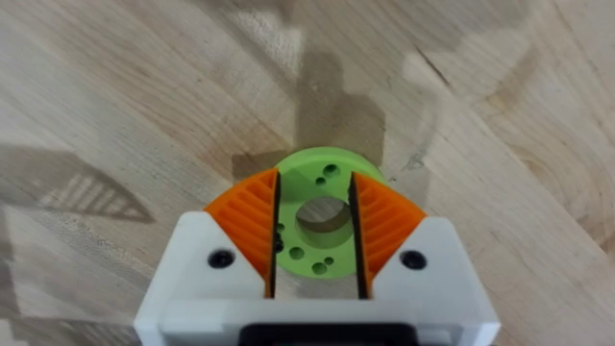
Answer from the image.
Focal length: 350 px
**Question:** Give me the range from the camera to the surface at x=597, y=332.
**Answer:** 28.7cm, roughly.

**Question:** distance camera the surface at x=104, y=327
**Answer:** Its depth is about 26.9cm.

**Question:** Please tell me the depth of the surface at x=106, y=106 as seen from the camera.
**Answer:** It's 20.5cm away.

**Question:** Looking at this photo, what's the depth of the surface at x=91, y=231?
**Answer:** About 23.6cm.

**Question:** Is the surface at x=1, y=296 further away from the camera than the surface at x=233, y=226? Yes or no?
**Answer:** yes

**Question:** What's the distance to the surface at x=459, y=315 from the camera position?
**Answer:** Somewhere near 10.6cm.

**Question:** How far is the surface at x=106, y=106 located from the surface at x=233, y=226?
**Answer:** That's roughly 11.3cm.

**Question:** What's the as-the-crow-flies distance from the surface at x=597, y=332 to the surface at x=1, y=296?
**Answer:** Straight line: 46.2cm.

